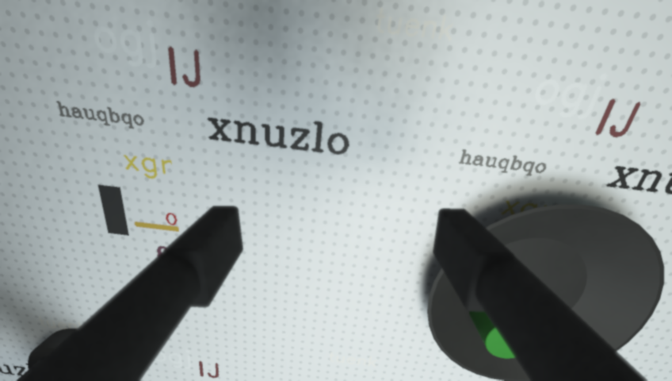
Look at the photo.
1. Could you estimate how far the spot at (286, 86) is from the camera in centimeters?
18.6 cm.
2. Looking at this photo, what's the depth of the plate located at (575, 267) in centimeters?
22.2 cm.
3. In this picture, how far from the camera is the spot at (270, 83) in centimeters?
18.6 cm.
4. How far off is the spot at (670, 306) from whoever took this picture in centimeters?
23.6 cm.
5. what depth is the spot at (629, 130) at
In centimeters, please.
18.7 cm.
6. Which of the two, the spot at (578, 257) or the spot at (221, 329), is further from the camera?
The spot at (221, 329).
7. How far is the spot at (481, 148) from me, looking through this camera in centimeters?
19.6 cm.
